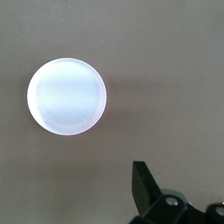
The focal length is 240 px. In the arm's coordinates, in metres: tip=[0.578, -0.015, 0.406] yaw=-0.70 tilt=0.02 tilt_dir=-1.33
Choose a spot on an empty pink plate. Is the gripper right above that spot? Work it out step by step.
Empty pink plate: at (66, 96)
Spot straight below the gripper: (72, 84)
Gap right in the picture ≈ -0.013 m
Gap up in the picture ≈ -0.029 m
Picture right, in the arm's axes = (cos(yaw), sin(yaw)) = (cos(-0.70), sin(-0.70)) = (0.765, -0.644)
Picture up, in the arm's axes = (-sin(yaw), cos(yaw)) = (0.644, 0.765)
Move = gap right × picture right + gap up × picture up = -0.013 × (0.765, -0.644) + (-0.029) × (0.644, 0.765) = (-0.029, -0.014) m
New position = tip + move = (0.578, -0.015) + (-0.029, -0.014) = (0.549, -0.029) m
Length of the move = √((-0.029)² + (-0.014)²) = 0.032 m
Lined up (within 0.02 m)? 0.032 ≥ 0.02, so no
